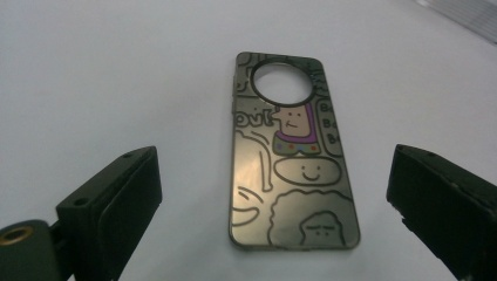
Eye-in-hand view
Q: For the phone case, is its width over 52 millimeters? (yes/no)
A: Yes.
